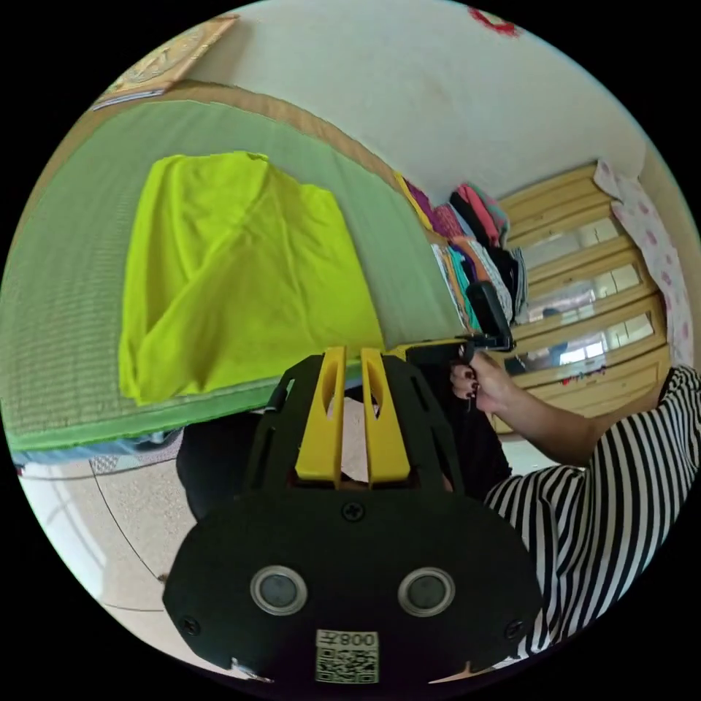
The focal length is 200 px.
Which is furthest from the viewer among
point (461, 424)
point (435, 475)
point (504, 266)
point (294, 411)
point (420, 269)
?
point (504, 266)

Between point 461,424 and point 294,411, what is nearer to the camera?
point 294,411

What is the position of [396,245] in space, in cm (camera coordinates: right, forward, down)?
(13.5, 58.1, -34.9)

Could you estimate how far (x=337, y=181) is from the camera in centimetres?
45.9

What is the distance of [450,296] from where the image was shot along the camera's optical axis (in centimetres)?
82.0

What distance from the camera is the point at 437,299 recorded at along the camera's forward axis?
69.3 centimetres

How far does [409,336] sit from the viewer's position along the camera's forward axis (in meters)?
0.478

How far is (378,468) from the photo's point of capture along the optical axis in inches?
2.50

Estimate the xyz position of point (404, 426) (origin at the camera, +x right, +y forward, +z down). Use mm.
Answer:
(21, 77, 28)

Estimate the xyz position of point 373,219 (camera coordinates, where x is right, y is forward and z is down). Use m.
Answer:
(0.060, 0.530, -0.410)

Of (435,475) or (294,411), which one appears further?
(294,411)

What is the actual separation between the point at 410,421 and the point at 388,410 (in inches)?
0.41

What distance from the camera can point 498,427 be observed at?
158.4 centimetres

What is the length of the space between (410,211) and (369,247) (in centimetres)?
60.9

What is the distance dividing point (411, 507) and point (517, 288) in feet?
4.474

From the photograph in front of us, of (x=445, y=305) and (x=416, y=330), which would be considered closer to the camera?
(x=416, y=330)

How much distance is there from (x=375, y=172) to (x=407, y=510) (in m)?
1.091

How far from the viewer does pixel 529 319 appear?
1.297 meters

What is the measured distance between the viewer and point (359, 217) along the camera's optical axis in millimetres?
482

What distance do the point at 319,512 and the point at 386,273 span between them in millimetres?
514

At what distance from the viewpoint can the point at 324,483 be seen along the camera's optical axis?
0.062 m

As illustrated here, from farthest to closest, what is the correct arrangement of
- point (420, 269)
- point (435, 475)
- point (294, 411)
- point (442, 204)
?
1. point (442, 204)
2. point (420, 269)
3. point (294, 411)
4. point (435, 475)

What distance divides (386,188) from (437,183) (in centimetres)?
72.4
